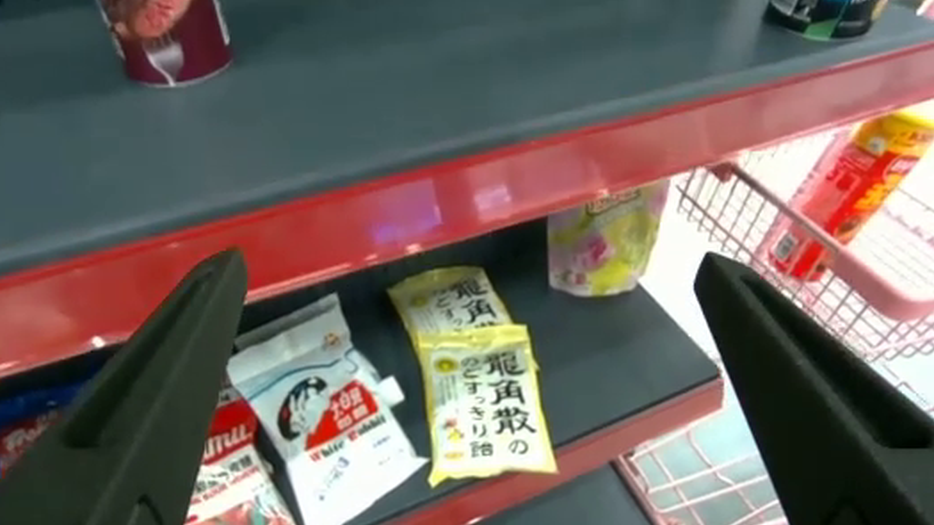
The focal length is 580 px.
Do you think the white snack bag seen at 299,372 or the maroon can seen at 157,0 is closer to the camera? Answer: The maroon can
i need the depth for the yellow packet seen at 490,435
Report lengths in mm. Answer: 612 millimetres
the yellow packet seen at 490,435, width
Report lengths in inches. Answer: 4.9 inches
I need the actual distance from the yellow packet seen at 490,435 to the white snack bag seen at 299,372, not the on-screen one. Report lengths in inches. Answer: 8.4 inches
